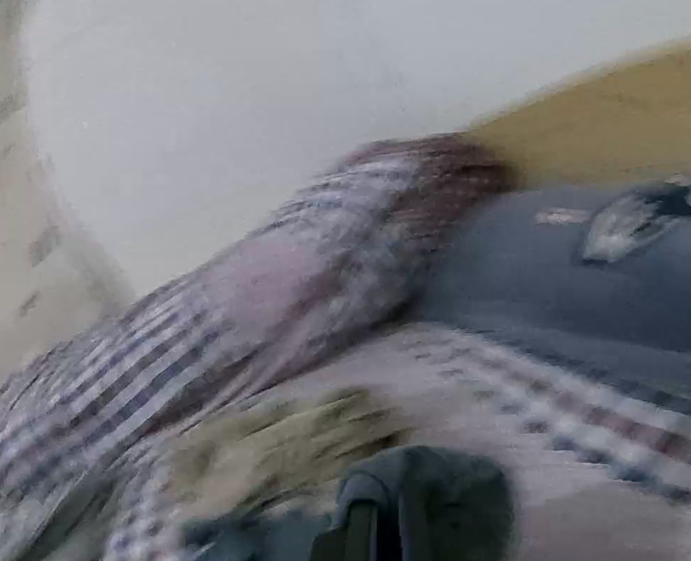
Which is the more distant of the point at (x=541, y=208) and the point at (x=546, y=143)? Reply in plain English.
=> Of the point at (x=541, y=208) and the point at (x=546, y=143), the camera is farther from the point at (x=546, y=143).
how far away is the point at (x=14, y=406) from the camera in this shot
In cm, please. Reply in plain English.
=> The point at (x=14, y=406) lies at roughly 69.6 centimetres from the camera.
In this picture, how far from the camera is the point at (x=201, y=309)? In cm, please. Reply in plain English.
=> The z-distance from the camera to the point at (x=201, y=309) is 77.1 centimetres.
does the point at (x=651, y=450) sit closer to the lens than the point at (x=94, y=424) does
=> yes
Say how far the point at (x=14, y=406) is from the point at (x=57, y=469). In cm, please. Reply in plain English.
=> A string stretched from the point at (x=14, y=406) to the point at (x=57, y=469) would measure 18.0 centimetres.
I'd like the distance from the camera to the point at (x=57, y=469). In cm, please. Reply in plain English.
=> From where the picture was taken, the point at (x=57, y=469) is about 65.3 centimetres away.
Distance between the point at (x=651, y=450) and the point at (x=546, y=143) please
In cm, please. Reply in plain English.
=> The segment joining the point at (x=651, y=450) and the point at (x=546, y=143) has a length of 71.6 centimetres.
